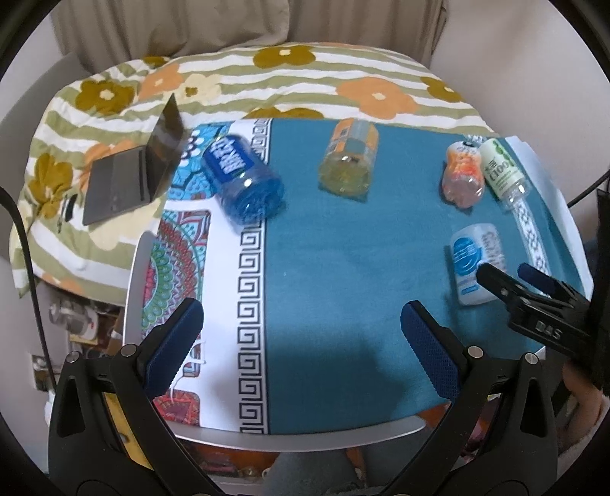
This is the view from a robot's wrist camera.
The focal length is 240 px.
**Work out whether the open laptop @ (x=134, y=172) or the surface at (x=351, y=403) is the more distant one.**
open laptop @ (x=134, y=172)

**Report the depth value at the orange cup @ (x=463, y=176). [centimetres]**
22.8

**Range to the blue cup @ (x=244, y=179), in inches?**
8.0

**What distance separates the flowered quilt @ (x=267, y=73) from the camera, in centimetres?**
73.1

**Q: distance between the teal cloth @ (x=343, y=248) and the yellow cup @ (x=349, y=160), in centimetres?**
8.9

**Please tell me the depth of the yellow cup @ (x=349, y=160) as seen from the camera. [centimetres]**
21.9

